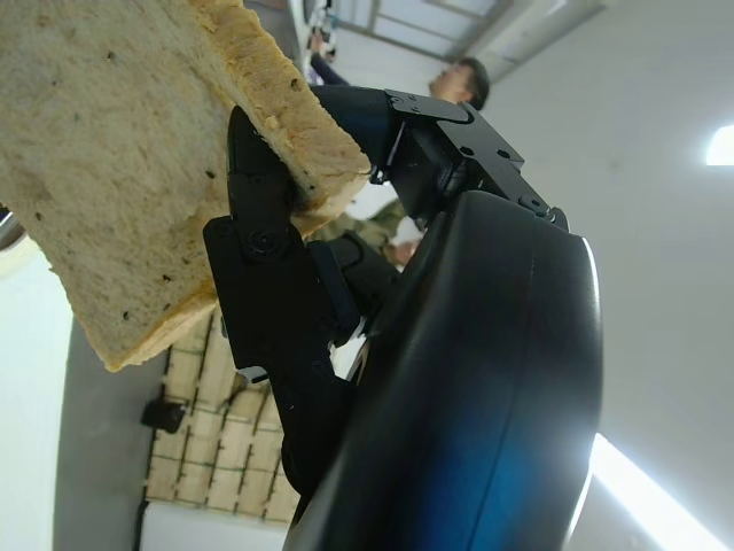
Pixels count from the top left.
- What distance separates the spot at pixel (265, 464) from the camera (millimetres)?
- 3133 mm
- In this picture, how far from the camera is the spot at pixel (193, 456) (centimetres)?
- 299.6 cm
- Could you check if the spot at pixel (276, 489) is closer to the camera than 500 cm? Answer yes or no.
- yes
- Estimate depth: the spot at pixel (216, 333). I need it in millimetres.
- 2781 mm
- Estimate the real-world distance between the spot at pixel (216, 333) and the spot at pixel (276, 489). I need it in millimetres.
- 1616 mm
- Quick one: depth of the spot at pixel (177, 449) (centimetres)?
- 295.8 cm
